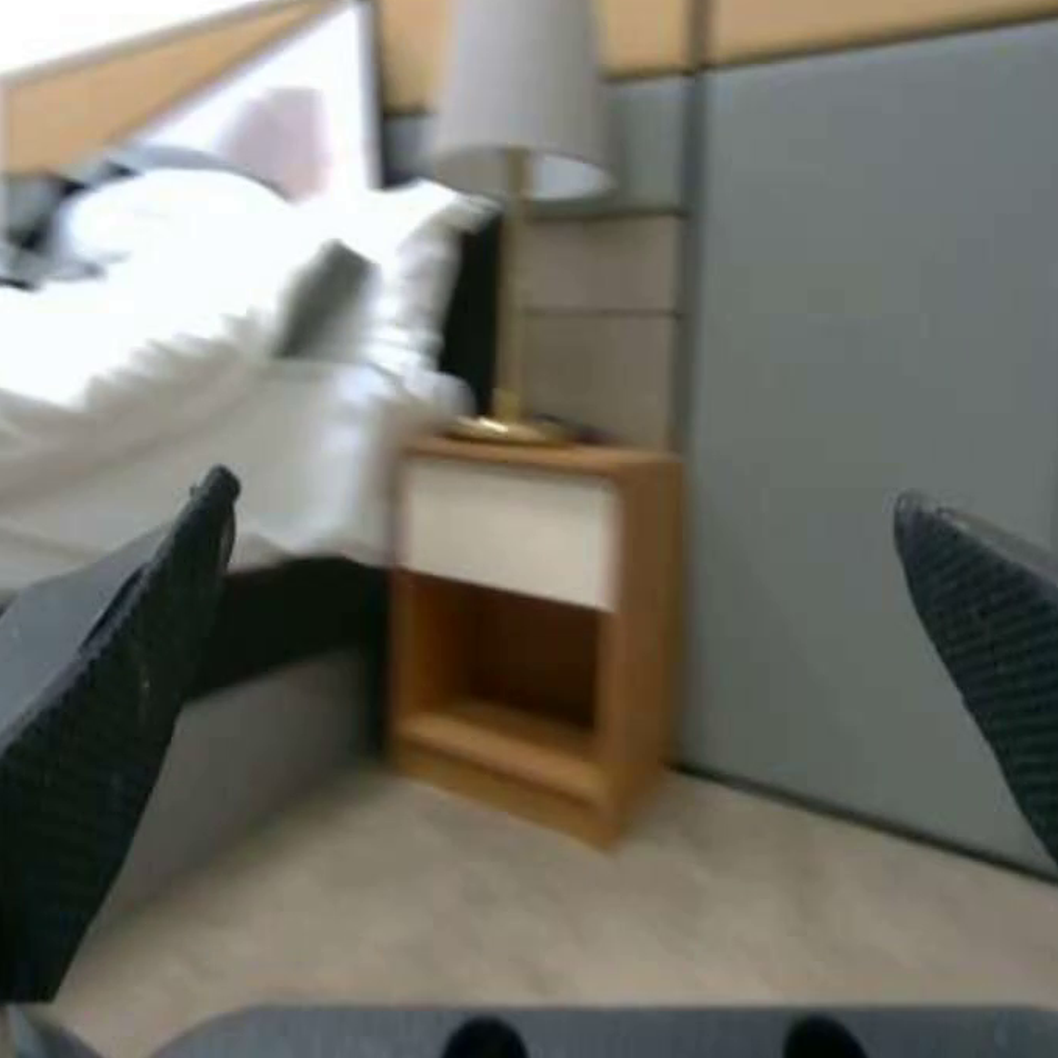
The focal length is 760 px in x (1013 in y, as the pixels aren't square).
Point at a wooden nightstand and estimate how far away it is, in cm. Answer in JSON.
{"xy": [536, 577], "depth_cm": 111.8}
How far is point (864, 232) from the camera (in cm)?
114.4
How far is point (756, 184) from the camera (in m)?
1.212
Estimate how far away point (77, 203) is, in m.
1.061
